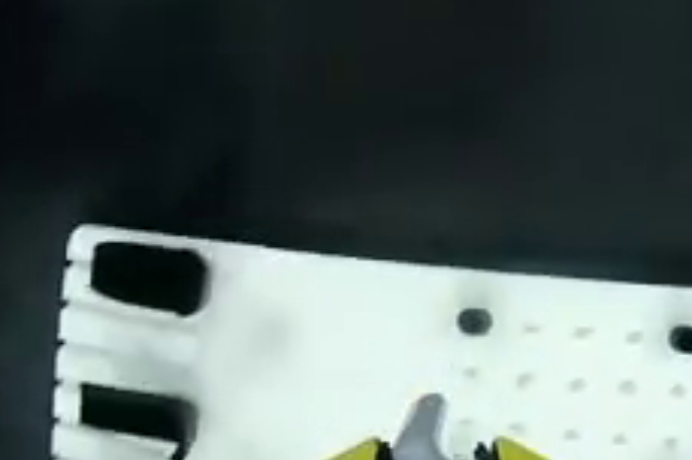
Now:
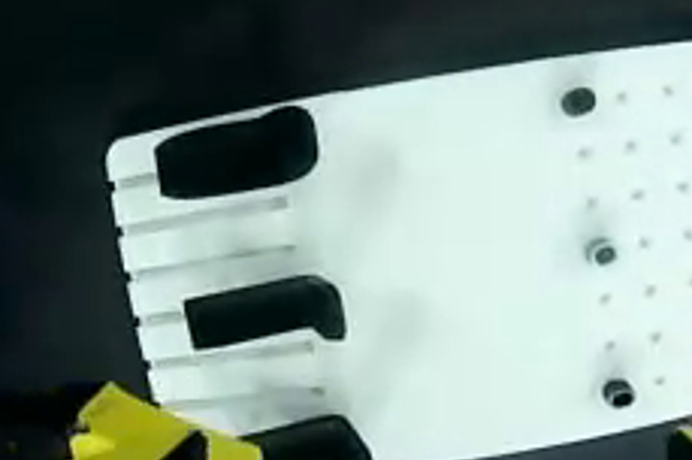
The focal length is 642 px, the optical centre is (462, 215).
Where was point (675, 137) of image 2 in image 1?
[576, 381]
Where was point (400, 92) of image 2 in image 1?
[313, 263]
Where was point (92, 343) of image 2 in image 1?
[21, 384]
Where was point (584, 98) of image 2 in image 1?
[483, 318]
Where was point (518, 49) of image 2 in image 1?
[437, 252]
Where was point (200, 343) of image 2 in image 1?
[86, 420]
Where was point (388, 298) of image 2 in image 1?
[247, 444]
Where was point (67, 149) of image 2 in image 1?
[46, 216]
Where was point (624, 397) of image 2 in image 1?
out of view
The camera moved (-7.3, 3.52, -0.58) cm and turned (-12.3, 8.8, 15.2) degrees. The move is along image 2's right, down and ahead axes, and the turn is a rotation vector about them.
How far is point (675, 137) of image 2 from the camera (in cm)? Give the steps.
Match in image 1: (576, 381)
Lens distortion: too large to triangulate
Depth ≈ 24.9 cm
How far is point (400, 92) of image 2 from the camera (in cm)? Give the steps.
Match in image 1: (313, 263)
Lens distortion: small
With the camera's turn undone = (313, 263) rotated by (12.3, -8.8, -15.2) degrees = (206, 178)
Disparity in x = 206 − 400 = -194 px
Pixels from centre = 206 − 462 = -256 px
Depth = (focal length × move right − pixels from centre × move ahead) ÷ disparity = (642 × (-7.3) − (-256) × (-0.58)) ÷ (-194) = (-4686.6 − 148.48) ÷ (-194) = -4835.08 ÷ (-194) = 24.9 cm
